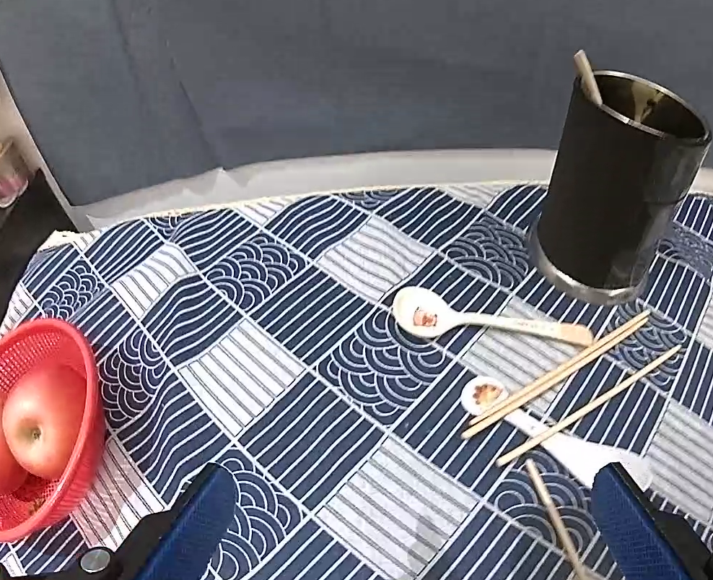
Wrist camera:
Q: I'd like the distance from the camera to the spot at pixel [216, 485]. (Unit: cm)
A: 10
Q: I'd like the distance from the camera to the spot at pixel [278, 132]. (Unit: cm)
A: 45
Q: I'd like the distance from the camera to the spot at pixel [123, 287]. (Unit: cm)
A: 38
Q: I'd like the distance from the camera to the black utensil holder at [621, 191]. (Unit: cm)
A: 25
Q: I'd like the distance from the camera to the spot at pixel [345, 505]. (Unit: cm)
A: 25
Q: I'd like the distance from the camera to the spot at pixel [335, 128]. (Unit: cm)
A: 44
